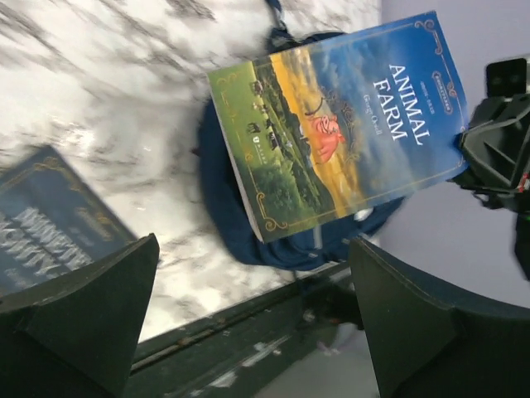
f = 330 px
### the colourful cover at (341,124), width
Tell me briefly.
Just about 0.142 meters.

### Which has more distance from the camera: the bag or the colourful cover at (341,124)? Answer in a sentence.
The bag sits farther back.

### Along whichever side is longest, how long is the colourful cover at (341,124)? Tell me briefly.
Maybe 0.208 meters.

